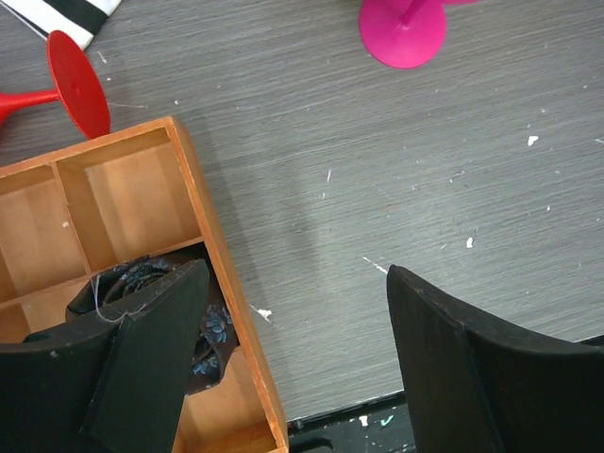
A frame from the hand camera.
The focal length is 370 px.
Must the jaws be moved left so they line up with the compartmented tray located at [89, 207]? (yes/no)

yes

